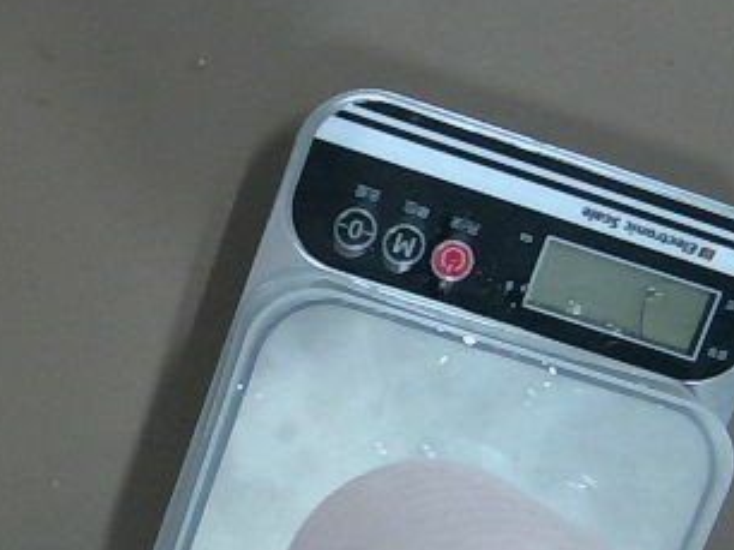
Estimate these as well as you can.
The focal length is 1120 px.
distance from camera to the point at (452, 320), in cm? 31.0
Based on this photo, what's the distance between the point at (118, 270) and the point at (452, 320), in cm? 9.8
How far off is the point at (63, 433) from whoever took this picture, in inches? 13.1
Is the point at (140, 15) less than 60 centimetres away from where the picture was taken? Yes.
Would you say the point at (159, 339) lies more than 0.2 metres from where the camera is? Yes.
